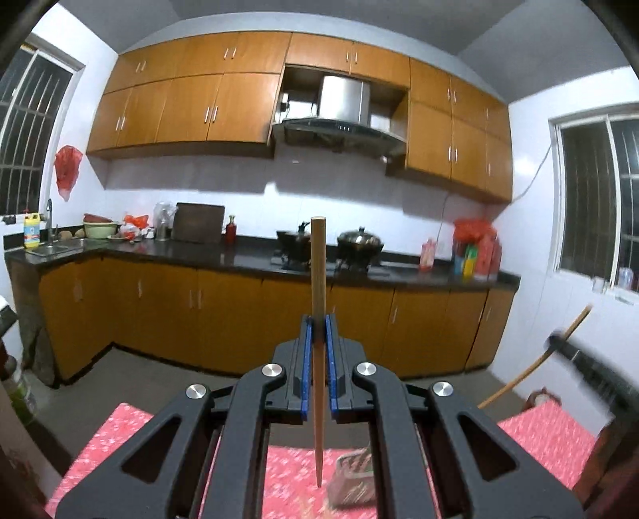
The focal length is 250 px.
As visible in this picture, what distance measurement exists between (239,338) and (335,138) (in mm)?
1400

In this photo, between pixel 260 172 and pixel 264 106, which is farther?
pixel 260 172

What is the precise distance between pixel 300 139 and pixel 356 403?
175.8 cm

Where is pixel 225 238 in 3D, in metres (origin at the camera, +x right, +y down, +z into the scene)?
(-0.701, -0.153, 1.760)

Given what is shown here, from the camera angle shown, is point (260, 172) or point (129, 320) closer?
point (129, 320)

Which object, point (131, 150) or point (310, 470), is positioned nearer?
point (310, 470)

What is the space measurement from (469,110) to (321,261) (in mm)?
2193

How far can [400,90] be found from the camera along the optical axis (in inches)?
56.66

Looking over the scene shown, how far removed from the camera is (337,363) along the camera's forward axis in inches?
3.33

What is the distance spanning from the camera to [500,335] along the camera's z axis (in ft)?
5.230

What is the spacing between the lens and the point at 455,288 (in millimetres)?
1457

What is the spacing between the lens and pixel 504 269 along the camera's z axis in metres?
1.711

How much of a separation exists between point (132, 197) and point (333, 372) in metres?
2.334

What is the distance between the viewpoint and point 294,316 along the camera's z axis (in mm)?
1358

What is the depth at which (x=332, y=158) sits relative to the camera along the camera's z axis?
1.800 meters

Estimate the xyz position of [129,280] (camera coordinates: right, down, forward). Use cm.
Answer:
(-119.1, 13.3, 120.9)

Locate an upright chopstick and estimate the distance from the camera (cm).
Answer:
(318, 280), 10.8 cm

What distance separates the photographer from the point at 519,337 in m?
1.410
